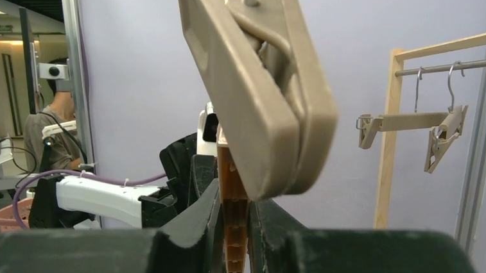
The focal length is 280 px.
(1) Is the ribbed bar located at 234,211 within a radius of 1 inch around the gripper fingertips? Return JSON.
Solution: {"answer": false}
(2) how far to the closed clip located at 260,95 from the fingertips
(in inches) Return JSON.
Solution: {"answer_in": 3.8}
